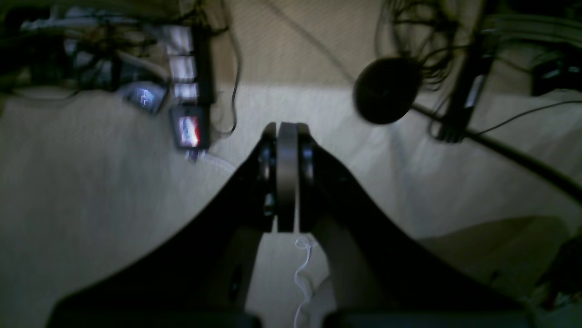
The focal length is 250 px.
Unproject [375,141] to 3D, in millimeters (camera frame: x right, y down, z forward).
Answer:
(222, -59, 660)

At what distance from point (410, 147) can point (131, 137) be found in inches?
28.38

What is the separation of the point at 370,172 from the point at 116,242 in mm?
757

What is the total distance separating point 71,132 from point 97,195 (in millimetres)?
174

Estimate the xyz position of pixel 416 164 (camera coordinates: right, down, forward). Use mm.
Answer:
(363, 1, 724)

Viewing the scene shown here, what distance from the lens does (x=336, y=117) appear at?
60.4 cm

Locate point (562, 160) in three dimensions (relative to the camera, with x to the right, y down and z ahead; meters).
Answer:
(0.835, -0.013, 0.754)

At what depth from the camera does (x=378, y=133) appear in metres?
0.65

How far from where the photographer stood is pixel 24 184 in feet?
1.99

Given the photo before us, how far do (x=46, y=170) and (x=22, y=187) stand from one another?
0.08 meters

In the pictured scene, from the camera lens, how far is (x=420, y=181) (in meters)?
0.76

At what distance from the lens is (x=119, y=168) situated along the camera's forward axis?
0.62m

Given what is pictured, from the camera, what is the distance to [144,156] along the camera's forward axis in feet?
2.02

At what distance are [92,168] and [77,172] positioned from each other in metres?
0.04

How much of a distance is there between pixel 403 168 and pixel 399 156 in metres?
0.04

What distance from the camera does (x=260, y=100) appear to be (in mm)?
556

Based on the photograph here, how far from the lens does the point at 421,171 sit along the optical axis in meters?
0.74

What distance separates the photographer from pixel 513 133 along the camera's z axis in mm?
691
